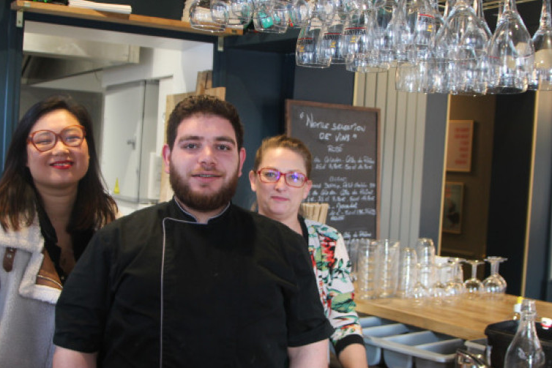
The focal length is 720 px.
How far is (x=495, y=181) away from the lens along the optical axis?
5.97 meters

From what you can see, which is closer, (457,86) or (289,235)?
(289,235)

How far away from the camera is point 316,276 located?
7.98 ft

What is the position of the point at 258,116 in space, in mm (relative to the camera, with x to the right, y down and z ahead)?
(-107, -417, 4422)

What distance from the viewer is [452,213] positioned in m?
6.53

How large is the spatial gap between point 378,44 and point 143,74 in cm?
370

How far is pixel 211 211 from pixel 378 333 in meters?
1.37

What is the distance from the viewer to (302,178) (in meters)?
2.47

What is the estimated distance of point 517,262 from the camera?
5770 mm

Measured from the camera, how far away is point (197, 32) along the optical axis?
4247mm

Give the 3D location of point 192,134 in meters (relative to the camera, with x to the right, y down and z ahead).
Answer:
(-0.21, -0.13, 1.81)

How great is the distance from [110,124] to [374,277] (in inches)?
152

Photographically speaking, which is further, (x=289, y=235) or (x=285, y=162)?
(x=285, y=162)

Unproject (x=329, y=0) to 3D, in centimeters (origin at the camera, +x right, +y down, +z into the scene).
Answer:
(15, -52, 201)

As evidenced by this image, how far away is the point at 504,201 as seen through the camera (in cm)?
589

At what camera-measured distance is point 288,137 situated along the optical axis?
2.57m

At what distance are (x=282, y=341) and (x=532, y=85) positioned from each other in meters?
1.36

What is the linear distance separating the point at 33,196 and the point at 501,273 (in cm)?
462

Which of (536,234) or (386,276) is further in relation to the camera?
(536,234)

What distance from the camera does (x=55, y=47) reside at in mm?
5811

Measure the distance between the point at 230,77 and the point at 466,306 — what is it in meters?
1.95

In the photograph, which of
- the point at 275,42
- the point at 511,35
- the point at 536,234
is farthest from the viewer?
the point at 536,234

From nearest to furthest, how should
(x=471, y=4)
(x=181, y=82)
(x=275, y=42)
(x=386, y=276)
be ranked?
(x=471, y=4), (x=386, y=276), (x=275, y=42), (x=181, y=82)
